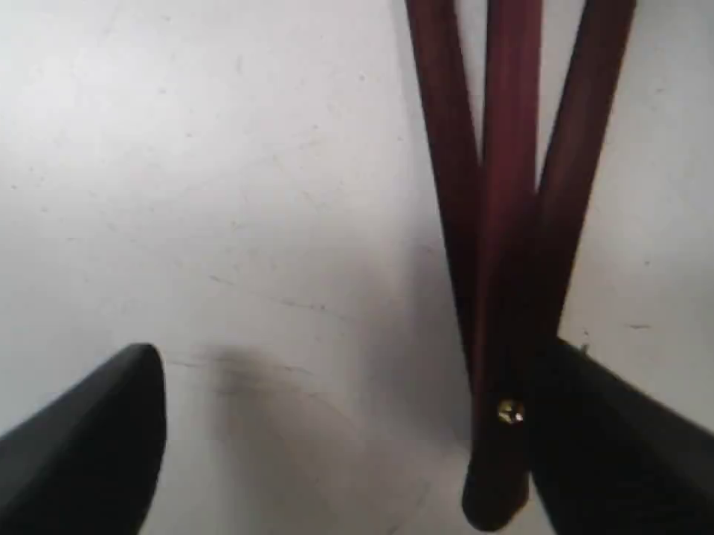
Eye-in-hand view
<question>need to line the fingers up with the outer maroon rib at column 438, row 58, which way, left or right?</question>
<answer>right</answer>
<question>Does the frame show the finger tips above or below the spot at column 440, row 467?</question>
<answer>above</answer>
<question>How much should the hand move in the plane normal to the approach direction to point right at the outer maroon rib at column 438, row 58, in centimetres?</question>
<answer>2.1 cm right, 5.4 cm up</answer>
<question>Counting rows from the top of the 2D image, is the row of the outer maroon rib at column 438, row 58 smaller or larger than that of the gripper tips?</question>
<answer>smaller</answer>
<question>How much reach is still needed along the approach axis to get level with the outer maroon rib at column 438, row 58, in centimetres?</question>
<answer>4.8 cm</answer>
